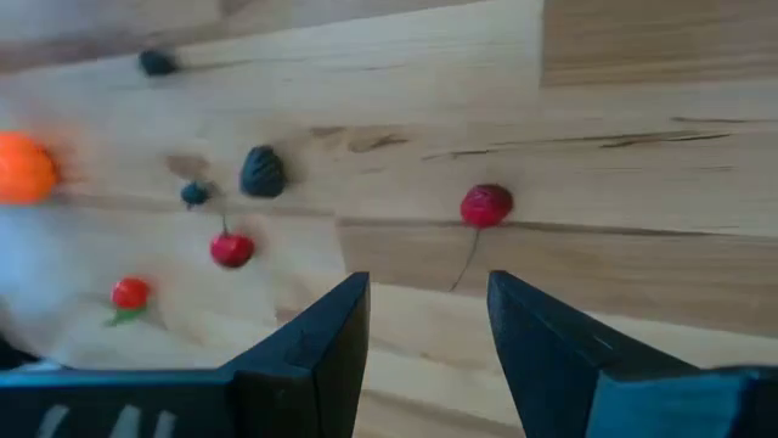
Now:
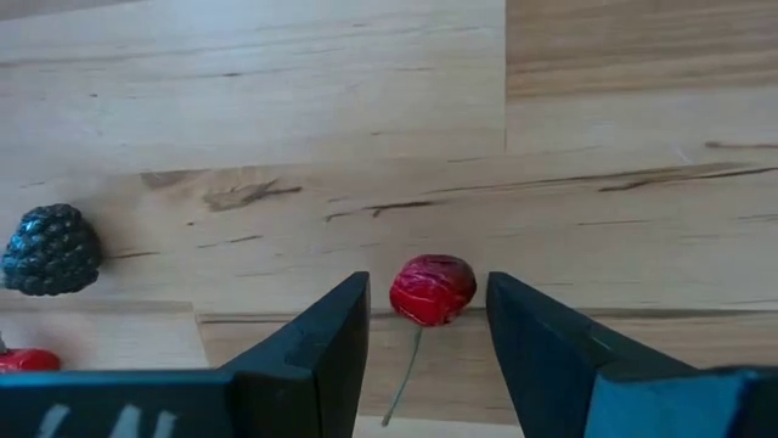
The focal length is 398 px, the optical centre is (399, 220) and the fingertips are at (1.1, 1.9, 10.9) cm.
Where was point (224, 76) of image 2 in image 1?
[366, 69]
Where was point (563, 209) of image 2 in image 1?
[576, 159]
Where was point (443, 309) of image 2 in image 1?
[491, 215]
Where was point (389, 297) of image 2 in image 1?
[459, 209]
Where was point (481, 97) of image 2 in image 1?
[524, 85]
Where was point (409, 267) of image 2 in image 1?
[471, 192]
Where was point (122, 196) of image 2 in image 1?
[299, 141]
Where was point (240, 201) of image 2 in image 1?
[369, 147]
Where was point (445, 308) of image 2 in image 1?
[492, 214]
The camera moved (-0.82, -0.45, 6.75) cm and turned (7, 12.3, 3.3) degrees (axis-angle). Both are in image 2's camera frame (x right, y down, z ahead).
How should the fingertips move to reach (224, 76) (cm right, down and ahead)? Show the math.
Same point in image 1: (366, 69)
Lens distortion: small
Corrected for the turn = (366, 69) rotated by (-7, -12.3, -3.3) degrees = (273, 122)
Parallax in x = 273 - 224 = 49 px
Pixels from centre = 273 - 399 = -126 px
Depth = (focal length * move right - pixels from centre * move ahead) / parallax = (398 * (-0.82) - (-126) * 6.75) / 49 = (-326.36 - (-850.5)) / 49 = 524.14 / 49 = 10.7 cm
Right of the camera = (x - centre x) * depth / focal length = (224 - 399) * 10.7 / 398 = -4.7 cm
Down from the camera = (y - centre y) * depth / focal length = (76 - 220) * 10.7 / 398 = -3.9 cm
From the fingertips = (right, down, depth) - fingertips = (-4.7, -3.9, 10.7) - (1.1, 1.9, 10.9) = (-5.8, -5.8, -0.2) cm
Between the fingers? no
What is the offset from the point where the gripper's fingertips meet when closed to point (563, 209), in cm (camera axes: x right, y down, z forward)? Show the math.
Same point in image 1: (576, 159)
Lens distortion: small
Corrected for the turn = (576, 159) rotated by (-7, -12.3, -3.3) degrees = (478, 204)
Parallax in x = 478 - 563 = -85 px
Pixels from centre = 478 - 399 = 79 px
Depth = (focal length * move right - pixels from centre * move ahead) / parallax = (398 * (-0.82) - 79 * 6.75) / (-85) = (-326.36 - 533.25) / (-85) = -859.61 / (-85) = 10.1 cm
Right of the camera = (x - centre x) * depth / focal length = (563 - 399) * 10.1 / 398 = 4.2 cm
Down from the camera = (y - centre y) * depth / focal length = (209 - 220) * 10.1 / 398 = -0.3 cm
From the fingertips = (right, down, depth) - fingertips = (4.2, -0.3, 10.1) - (1.1, 1.9, 10.9) = (3.1, -2.2, -0.8) cm
Between the fingers? no
